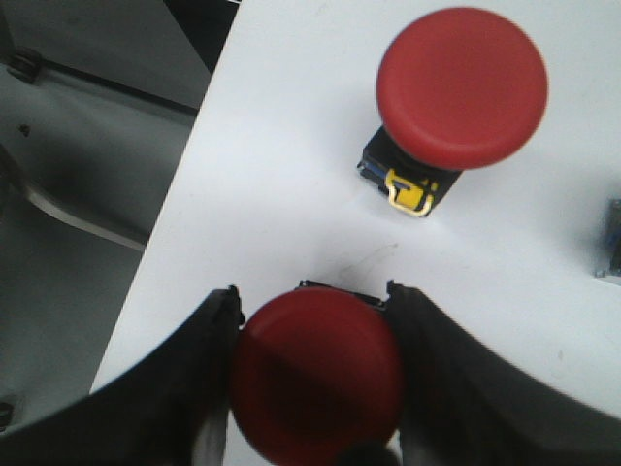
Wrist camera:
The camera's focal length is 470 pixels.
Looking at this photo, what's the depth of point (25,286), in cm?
93.7
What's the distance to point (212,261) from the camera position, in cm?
18.2
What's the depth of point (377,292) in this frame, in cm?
17.7
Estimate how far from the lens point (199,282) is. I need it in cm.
18.1
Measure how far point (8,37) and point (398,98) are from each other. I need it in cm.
104.0
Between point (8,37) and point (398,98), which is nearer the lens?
point (398,98)
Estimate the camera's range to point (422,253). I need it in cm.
17.8
